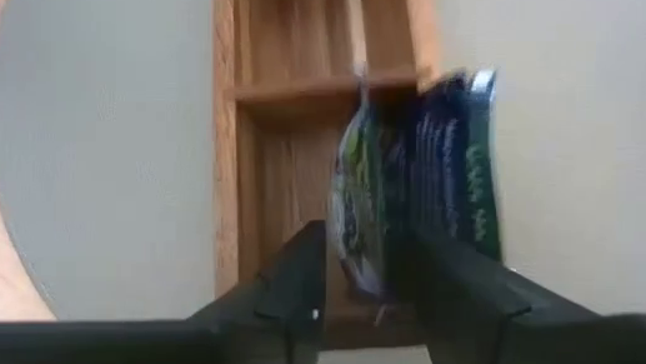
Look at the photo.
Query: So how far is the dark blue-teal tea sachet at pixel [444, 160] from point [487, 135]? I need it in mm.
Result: Approximately 13mm.
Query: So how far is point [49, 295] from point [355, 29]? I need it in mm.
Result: Approximately 183mm.
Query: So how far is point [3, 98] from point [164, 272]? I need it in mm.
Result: Approximately 127mm.
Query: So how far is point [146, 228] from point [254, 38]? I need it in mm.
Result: Approximately 97mm.
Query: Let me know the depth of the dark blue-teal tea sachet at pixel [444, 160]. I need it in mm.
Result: Approximately 106mm.
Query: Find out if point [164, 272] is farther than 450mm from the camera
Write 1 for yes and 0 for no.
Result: 0
